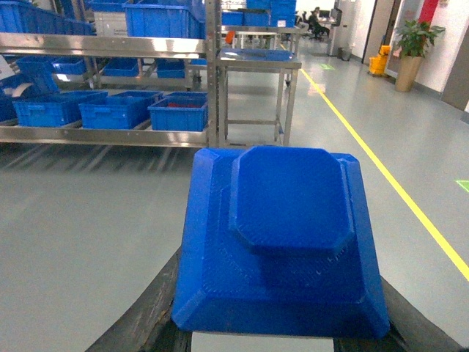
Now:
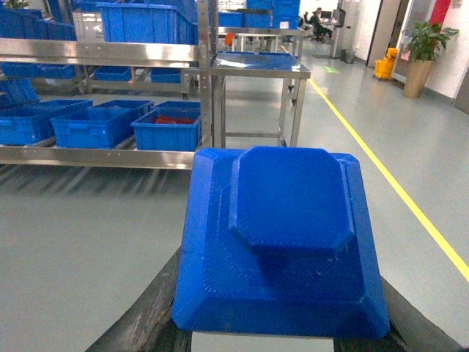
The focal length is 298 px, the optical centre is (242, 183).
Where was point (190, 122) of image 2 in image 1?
[199, 106]
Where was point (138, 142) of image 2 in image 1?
[153, 123]
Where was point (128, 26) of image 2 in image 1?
[148, 23]
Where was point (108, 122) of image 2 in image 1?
[128, 106]
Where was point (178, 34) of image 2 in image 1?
[189, 30]
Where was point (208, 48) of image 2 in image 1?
[214, 43]
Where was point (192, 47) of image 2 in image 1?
[201, 41]
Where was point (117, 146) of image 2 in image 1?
[135, 127]
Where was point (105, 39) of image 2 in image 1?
[129, 35]
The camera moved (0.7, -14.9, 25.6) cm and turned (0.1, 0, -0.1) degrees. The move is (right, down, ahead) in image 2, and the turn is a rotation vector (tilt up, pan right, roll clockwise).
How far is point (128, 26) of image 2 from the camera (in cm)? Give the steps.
Same point in image 1: (148, 23)
Lens distortion: small
With the camera's turn undone = (148, 23) rotated by (-0.1, 0, 0.1) degrees = (148, 24)
Disparity in x = 148 − 128 = 20 px
Pixels from centre = 148 − 242 = -94 px
Depth = (focal length × move right − pixels from centre × move ahead) ÷ disparity = (298 × 0.7 − (-94) × 25.6) ÷ 20 = (208.6 − (-2406.4)) ÷ 20 = 2615 ÷ 20 = 130.8 cm
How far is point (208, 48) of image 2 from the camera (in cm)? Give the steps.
Same point in image 1: (214, 43)
Lens distortion: small
With the camera's turn undone = (214, 43) rotated by (-0.1, 0, 0.1) degrees = (214, 44)
Disparity in x = 214 − 208 = 6 px, too small to triangulate
Depth ≈ 143.3 cm
